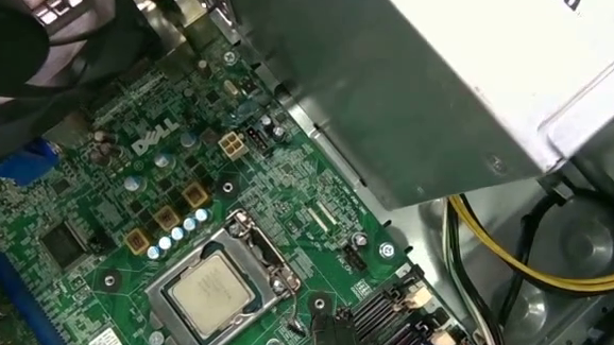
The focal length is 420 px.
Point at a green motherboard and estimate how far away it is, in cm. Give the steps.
Location: (188, 155)
Edges: (65, 340), (307, 138)
Apparent size = sqrt((307 - 65)**2 + (340 - 138)**2) = 315 px
True size ~ 15.8 cm
Distance from the camera = focal length * true size / apparent size = 420 * 15.8 / 315 = 21.1 cm
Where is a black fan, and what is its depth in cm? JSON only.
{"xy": [30, 72], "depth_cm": 14.3}
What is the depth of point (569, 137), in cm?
8.0
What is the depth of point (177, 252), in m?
0.21
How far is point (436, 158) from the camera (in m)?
0.12
